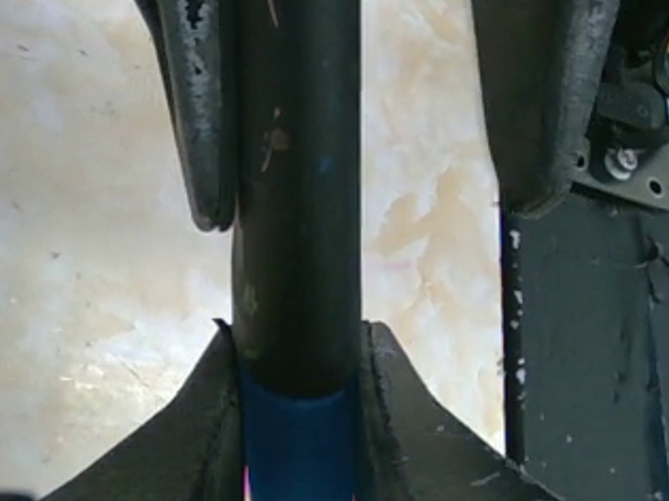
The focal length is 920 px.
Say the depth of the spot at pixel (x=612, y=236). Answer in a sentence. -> It's about 36.9 centimeters away.
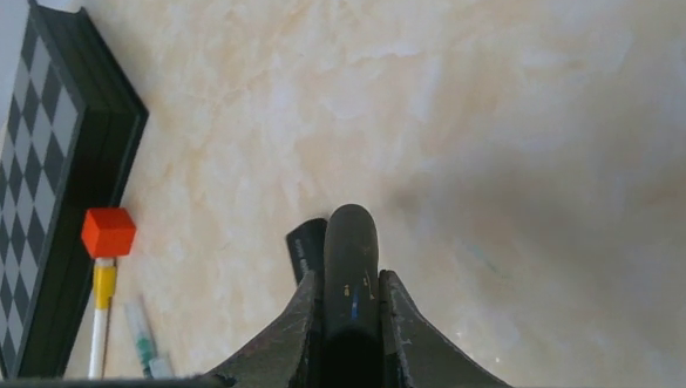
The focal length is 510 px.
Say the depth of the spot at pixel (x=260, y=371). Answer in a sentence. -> It's about 7.7 centimeters away.
